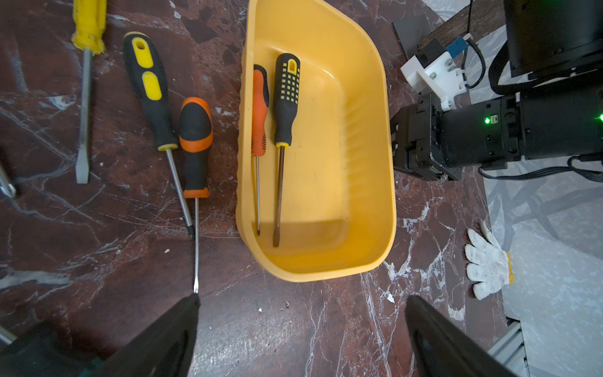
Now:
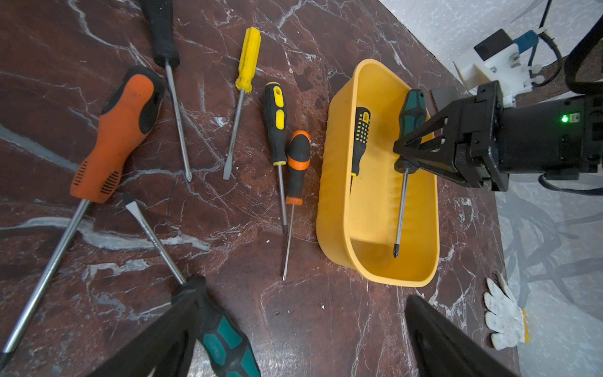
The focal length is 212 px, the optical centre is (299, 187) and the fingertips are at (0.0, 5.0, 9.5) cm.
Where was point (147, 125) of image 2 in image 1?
out of view
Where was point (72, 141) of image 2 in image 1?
out of view
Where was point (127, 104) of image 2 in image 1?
out of view
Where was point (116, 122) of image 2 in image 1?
out of view
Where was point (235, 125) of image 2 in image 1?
[84, 104]
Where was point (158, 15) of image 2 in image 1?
out of view
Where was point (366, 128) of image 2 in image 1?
[294, 80]
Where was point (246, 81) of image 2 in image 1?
[87, 36]
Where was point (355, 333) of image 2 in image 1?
[307, 327]
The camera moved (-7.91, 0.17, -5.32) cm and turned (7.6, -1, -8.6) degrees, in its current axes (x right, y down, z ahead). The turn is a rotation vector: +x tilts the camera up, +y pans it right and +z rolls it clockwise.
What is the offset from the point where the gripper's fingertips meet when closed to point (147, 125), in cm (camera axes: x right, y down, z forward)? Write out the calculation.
Match in image 1: out of view, so can't triangulate
Estimated depth ≈ 16.2 cm
Right of the camera ≈ -11.7 cm
Down from the camera ≈ -4.4 cm
Offset = (right, down, depth) - fingertips = (-11.7, -4.4, 16.2) - (0.0, 5.0, 9.5) = (-11.7, -9.4, 6.7) cm
Is that point where the fingertips would close? no
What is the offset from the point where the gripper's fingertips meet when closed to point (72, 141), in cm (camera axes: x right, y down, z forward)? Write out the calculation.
Match in image 1: out of view, so can't triangulate
Estimated depth ≈ 15.3 cm
Right of the camera ≈ -16.5 cm
Down from the camera ≈ -3.1 cm
Offset = (right, down, depth) - fingertips = (-16.5, -3.1, 15.3) - (0.0, 5.0, 9.5) = (-16.5, -8.1, 5.8) cm
Is that point where the fingertips would close? no
